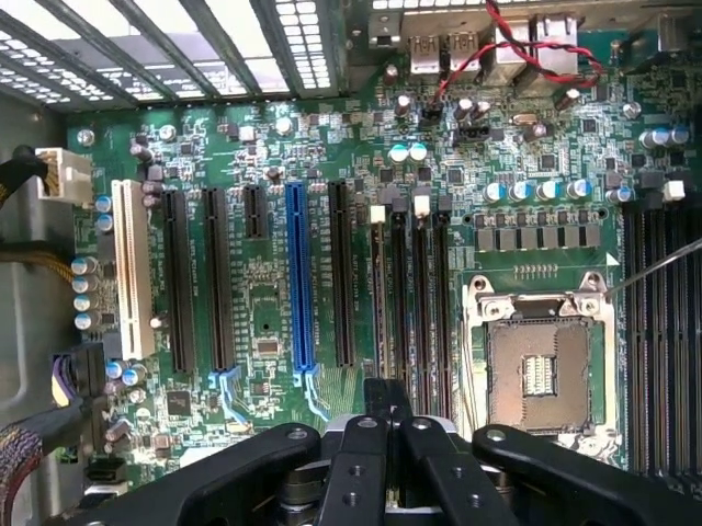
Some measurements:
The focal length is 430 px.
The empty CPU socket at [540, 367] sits two hundred fourteen millimetres from the camera.
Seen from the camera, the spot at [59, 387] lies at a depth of one hundred eighty-four millimetres.
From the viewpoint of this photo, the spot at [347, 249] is two hundred eight millimetres away.
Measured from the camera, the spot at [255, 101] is two hundred fifteen millimetres away.
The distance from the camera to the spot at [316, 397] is two hundred fifteen millimetres.
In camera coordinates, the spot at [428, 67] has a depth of one hundred ninety-five millimetres.
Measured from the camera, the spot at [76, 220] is two hundred seventeen millimetres away.
